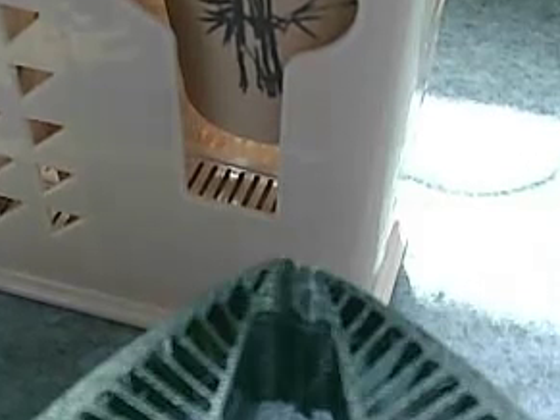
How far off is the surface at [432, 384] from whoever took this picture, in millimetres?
103 mm
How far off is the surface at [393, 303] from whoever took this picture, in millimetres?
252 mm
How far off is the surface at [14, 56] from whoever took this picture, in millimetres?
188 mm
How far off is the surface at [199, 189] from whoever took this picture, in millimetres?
203 mm
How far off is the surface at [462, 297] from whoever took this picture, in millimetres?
255 mm
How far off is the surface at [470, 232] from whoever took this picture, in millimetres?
273 mm
